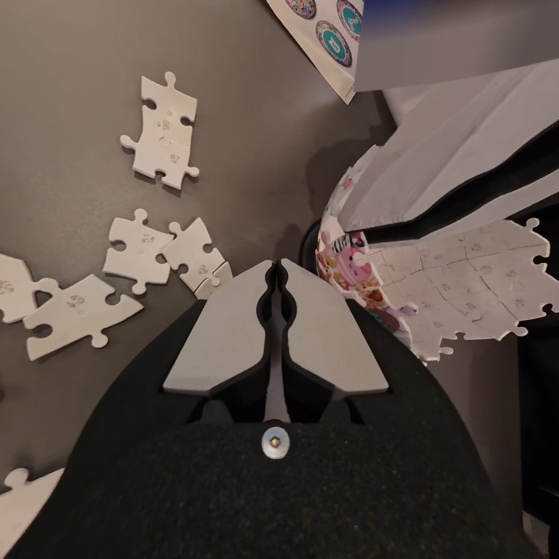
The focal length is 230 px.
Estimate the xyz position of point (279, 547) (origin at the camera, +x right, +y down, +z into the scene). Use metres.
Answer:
(0.000, 0.042, 0.037)

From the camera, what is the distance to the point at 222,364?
6.9 cm

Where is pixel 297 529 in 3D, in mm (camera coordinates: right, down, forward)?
(3, 41, 38)

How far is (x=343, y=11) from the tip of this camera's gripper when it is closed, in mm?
286

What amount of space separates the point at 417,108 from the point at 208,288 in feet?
0.369

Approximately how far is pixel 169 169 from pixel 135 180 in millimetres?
18

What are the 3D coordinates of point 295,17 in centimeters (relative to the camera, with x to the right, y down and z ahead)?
(1.4, -22.3, 20.0)

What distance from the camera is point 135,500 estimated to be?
0.041 m

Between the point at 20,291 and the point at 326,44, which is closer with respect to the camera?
the point at 20,291

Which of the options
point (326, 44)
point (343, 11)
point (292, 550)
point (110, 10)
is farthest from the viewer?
point (343, 11)

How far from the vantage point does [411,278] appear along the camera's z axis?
17.1 centimetres

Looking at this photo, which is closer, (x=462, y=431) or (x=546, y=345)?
(x=462, y=431)

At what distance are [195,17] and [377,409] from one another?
0.238 metres

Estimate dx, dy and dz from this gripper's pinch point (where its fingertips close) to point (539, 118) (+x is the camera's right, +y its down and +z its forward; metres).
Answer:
(0.061, -0.028, -0.089)

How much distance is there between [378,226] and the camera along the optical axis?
0.080m

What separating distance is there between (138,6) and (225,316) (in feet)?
0.616

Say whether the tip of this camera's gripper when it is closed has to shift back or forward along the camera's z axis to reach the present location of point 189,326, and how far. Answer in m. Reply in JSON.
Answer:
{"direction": "back", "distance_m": 0.060}

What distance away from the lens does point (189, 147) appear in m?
0.135

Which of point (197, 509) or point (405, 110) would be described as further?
point (405, 110)

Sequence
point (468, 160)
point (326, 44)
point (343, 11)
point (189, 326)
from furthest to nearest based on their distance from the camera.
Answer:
point (343, 11) > point (326, 44) > point (189, 326) > point (468, 160)

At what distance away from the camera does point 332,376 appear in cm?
6.6

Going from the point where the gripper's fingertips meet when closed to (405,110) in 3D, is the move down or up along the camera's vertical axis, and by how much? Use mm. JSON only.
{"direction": "up", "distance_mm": 40}

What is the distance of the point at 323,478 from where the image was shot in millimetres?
44

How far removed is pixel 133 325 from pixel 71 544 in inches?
3.34

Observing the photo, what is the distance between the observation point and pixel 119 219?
4.40 inches

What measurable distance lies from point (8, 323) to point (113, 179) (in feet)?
0.246

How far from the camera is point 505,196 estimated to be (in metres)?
0.073
